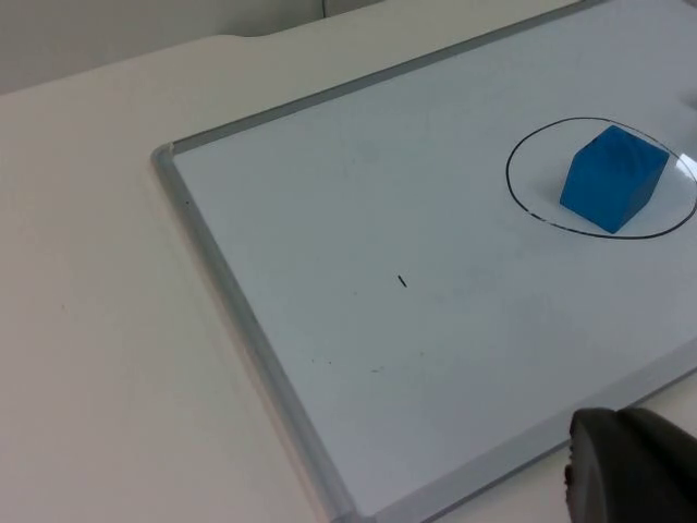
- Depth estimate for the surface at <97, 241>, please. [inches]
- Its depth is about 20.8 inches.
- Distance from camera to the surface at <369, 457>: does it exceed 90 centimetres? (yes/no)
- No
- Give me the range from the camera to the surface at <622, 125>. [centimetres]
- Roughly 59.1 centimetres.
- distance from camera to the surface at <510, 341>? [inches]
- Roughly 17.8 inches from the viewpoint.
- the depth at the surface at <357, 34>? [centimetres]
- Roughly 70.7 centimetres from the viewpoint.
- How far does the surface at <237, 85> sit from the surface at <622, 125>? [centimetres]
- They're about 35.9 centimetres apart.
